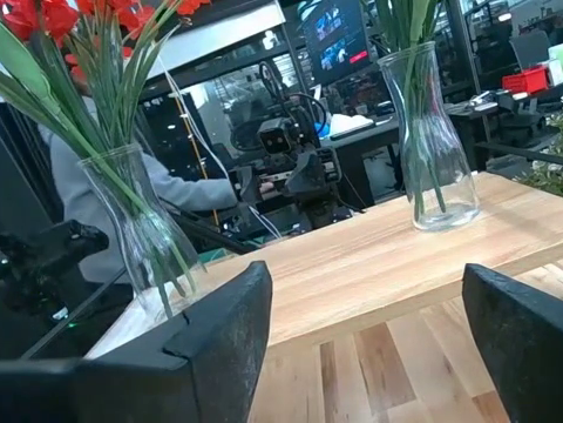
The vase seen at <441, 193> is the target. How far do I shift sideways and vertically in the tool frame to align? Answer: right 3.0 inches, down 1.6 inches
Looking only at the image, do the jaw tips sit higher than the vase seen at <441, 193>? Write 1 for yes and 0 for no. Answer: 0
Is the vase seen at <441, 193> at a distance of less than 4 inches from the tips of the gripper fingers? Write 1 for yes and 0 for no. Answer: 0
